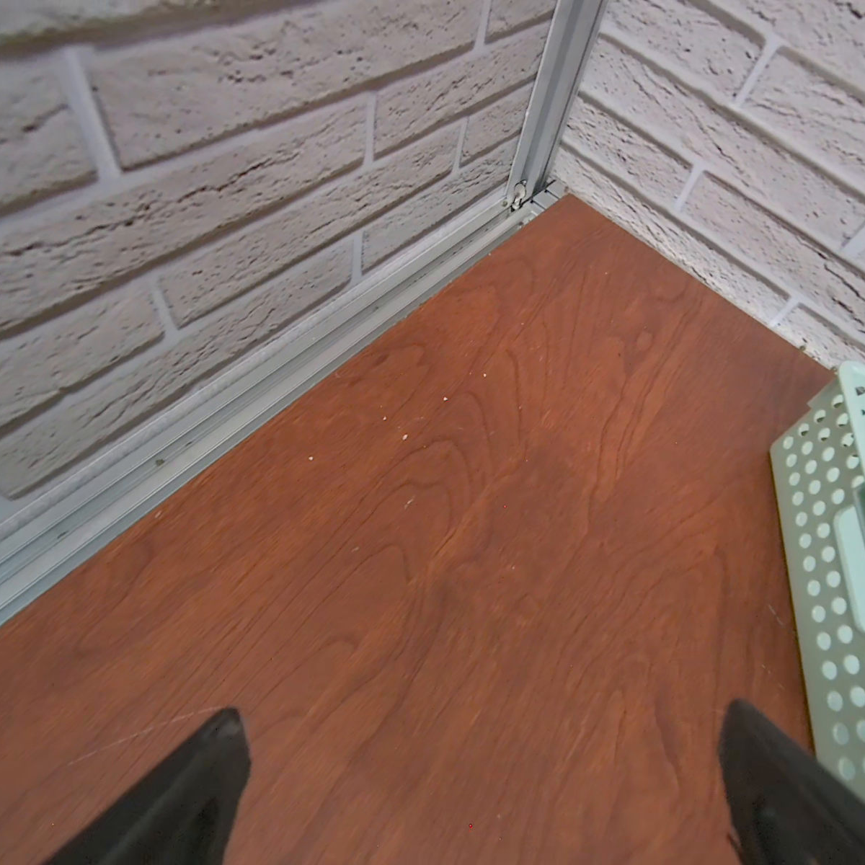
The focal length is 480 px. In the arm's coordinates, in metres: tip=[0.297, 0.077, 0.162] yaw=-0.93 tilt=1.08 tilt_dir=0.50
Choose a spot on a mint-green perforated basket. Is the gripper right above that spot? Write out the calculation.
Mint-green perforated basket: at (856, 600)
Going straight down, the gripper lands at: (404, 757)
Offset right in the picture ≈ 0.224 m
Offset up in the picture ≈ 0.064 m
Picture right, in the arm's axes = (cos(yaw), sin(yaw)) = (cos(-0.93), sin(-0.93)) = (0.598, -0.802)
Picture up, in the arm's axes = (-sin(yaw), cos(yaw)) = (0.802, 0.598)
Move = offset right · picture right + offset up · picture up = 0.224 · (0.598, -0.802) + 0.064 · (0.802, 0.598) = (0.185, -0.141) m
New position = tip + move = (0.297, 0.077) + (0.185, -0.141) = (0.482, -0.064) m
Distance to move = √(0.185² + (-0.141)²) = 0.233 m
Lined up (within 0.02 m)? 0.233 ≥ 0.02, so no
